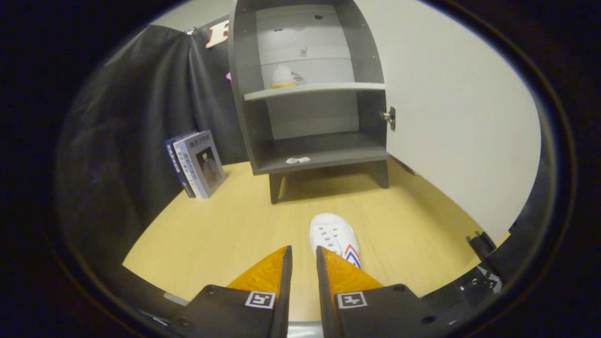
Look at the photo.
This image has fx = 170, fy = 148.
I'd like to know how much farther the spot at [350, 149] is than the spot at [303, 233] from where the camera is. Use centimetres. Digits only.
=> 10.3
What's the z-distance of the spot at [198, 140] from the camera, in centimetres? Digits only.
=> 52.0
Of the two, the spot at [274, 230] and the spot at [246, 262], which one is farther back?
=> spot at [274, 230]
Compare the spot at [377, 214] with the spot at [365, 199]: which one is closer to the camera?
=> spot at [377, 214]
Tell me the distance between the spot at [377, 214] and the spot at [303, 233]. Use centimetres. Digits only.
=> 18.9
